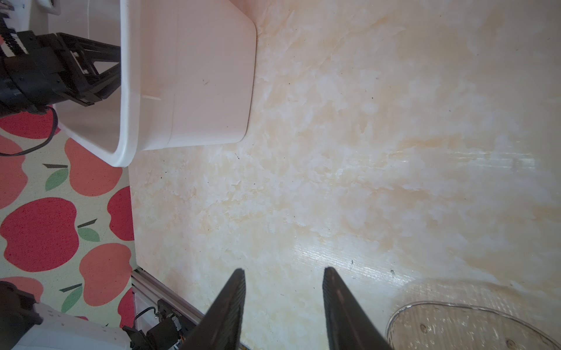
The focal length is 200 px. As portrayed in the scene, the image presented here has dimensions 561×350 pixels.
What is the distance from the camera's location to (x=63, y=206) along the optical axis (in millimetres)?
567

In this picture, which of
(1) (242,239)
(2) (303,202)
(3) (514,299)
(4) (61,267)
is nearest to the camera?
(3) (514,299)

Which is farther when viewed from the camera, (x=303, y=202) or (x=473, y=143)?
(x=303, y=202)

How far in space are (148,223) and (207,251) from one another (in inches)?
11.22

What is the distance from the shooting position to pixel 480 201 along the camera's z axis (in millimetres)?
180

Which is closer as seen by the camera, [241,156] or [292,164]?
[292,164]

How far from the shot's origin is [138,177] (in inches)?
23.60

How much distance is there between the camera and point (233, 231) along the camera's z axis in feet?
1.24

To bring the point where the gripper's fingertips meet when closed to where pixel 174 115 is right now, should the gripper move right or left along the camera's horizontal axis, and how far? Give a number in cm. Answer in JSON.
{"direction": "left", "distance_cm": 12.1}

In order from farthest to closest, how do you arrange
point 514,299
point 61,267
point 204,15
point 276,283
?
point 61,267
point 276,283
point 204,15
point 514,299

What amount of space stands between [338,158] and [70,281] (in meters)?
0.84

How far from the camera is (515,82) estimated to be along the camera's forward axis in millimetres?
163

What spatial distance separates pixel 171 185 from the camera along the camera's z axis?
0.49 meters

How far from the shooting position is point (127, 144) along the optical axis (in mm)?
181

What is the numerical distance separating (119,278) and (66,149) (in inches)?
16.88

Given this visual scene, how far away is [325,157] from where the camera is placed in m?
0.26

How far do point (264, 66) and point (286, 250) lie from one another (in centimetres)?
27.1

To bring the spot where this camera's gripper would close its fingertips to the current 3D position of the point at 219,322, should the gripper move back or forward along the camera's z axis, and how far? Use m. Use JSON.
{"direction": "back", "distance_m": 0.032}

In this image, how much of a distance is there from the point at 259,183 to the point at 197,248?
249mm

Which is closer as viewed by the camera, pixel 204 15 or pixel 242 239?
pixel 204 15

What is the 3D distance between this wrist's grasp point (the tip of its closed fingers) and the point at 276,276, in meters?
0.26

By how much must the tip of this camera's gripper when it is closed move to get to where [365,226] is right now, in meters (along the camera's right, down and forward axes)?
(0.100, 0.017, 0.144)

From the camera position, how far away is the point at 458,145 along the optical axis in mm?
186

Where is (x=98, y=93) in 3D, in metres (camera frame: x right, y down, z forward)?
(-0.271, -0.101, 0.288)

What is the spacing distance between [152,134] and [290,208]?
197 millimetres

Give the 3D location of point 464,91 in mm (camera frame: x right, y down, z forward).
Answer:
(167, -66, 181)

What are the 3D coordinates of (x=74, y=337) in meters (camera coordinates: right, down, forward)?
(-0.348, 0.265, 0.327)
